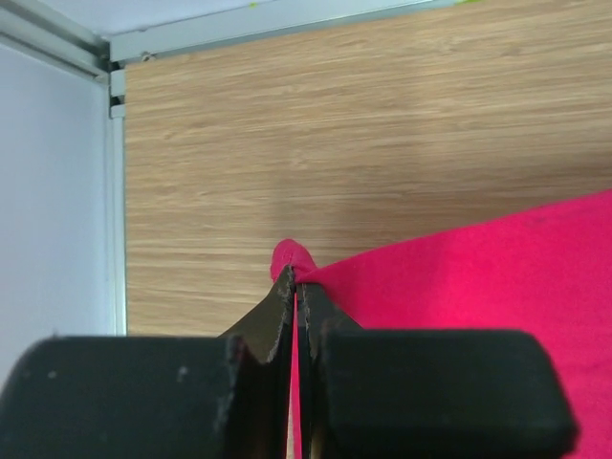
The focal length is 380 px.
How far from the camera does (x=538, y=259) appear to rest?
0.17 metres

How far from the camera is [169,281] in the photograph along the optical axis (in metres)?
0.28

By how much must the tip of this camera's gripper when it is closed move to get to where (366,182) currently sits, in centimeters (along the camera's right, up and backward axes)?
(4.1, 4.9, -8.5)

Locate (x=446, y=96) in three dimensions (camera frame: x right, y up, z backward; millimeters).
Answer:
(82, 79, -219)

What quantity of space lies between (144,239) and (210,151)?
0.09 meters

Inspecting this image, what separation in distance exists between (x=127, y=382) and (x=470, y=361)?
0.03 metres

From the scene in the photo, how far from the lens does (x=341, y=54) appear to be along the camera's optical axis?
0.782 ft

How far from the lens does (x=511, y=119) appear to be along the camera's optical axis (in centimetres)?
20.8

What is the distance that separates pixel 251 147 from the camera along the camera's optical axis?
0.26 meters

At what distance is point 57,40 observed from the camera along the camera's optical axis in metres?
0.29

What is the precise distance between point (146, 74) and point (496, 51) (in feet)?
0.80

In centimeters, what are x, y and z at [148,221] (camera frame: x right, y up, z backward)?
(-12.1, 0.8, -28.7)

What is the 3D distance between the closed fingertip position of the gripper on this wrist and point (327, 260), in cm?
9.4

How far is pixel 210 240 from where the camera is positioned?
0.27m

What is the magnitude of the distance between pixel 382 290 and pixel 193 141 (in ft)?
0.58

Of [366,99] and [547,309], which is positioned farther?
[366,99]

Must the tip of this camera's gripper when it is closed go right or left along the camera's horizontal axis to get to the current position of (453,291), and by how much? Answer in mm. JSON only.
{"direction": "right", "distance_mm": 74}

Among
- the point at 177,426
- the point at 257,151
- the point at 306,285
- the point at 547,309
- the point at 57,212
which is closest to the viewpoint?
the point at 177,426

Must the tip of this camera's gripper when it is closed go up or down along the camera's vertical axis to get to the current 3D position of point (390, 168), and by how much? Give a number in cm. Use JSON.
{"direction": "up", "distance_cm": 5.7}

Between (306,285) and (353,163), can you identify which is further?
(353,163)

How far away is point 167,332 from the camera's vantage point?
282mm

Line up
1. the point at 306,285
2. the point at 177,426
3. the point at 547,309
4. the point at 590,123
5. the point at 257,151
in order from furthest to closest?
the point at 257,151
the point at 590,123
the point at 547,309
the point at 306,285
the point at 177,426

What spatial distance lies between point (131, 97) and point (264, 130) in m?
0.12

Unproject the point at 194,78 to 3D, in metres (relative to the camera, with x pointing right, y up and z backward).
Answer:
(-0.082, 0.112, -0.273)

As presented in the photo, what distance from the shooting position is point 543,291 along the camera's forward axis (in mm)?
175

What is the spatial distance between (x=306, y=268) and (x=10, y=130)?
0.27m

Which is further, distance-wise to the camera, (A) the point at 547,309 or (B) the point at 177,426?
(A) the point at 547,309
